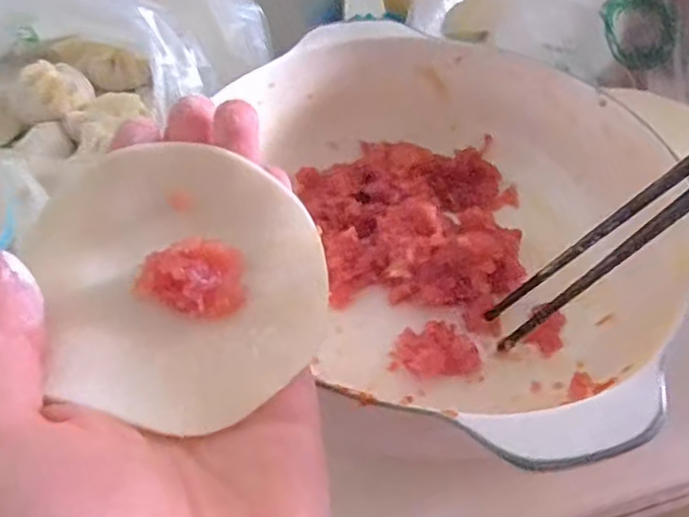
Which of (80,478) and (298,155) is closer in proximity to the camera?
(80,478)

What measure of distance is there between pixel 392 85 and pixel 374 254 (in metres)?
0.102

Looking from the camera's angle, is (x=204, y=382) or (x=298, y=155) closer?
(x=204, y=382)

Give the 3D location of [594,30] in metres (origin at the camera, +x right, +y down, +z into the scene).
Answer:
(0.160, -0.146, 0.400)

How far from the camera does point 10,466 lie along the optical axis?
0.389 feet

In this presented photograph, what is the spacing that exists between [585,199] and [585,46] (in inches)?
5.76

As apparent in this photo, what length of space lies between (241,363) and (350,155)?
0.216 m

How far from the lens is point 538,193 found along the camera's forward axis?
1.101 ft

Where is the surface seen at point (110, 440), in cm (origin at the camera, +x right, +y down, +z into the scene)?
(-4.6, 3.6, 13.1)

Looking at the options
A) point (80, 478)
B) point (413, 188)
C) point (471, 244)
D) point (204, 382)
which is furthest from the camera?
point (413, 188)

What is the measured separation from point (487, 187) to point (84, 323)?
23.9cm

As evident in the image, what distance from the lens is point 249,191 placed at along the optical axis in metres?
0.179

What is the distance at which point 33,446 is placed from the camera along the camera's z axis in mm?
123

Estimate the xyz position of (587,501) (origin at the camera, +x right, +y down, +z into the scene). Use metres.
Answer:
(0.119, 0.119, 0.306)

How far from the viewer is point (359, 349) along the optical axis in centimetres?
28.2

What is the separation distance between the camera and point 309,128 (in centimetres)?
34.1

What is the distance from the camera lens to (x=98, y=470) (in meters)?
0.121

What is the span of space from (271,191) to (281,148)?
159mm

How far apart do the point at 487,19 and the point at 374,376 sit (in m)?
0.272

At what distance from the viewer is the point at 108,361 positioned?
156 millimetres

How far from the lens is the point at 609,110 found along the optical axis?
30.1 centimetres

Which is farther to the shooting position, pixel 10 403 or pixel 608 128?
pixel 608 128

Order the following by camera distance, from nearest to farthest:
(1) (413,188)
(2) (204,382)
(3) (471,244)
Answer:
(2) (204,382) → (3) (471,244) → (1) (413,188)
